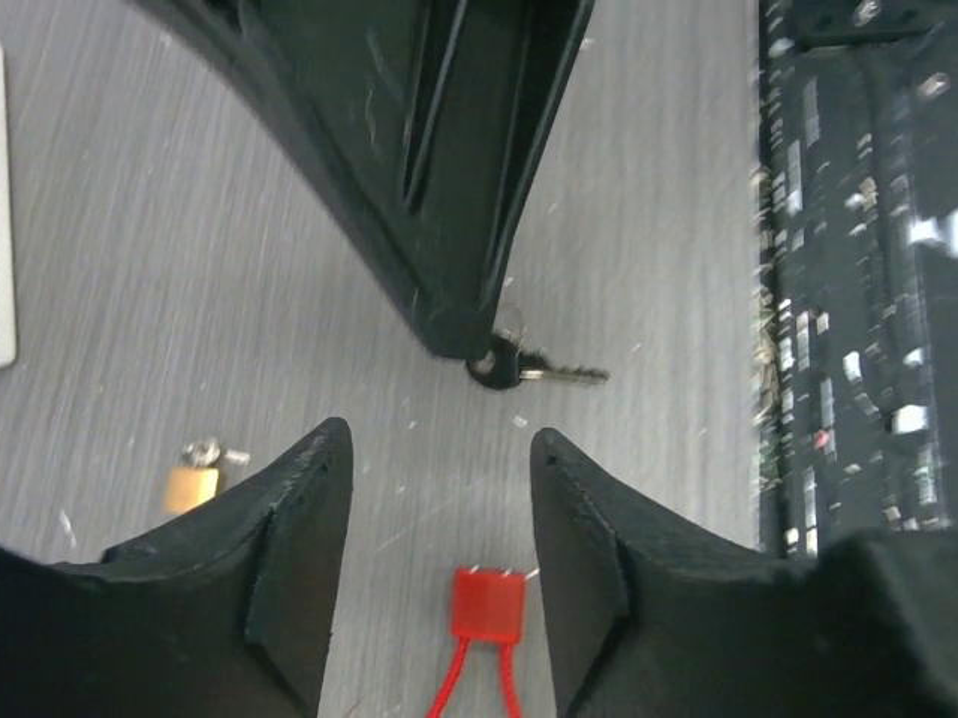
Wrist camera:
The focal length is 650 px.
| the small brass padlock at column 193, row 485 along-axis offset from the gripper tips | 9.3 cm |
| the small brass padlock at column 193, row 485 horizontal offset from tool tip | left by 13.6 cm |
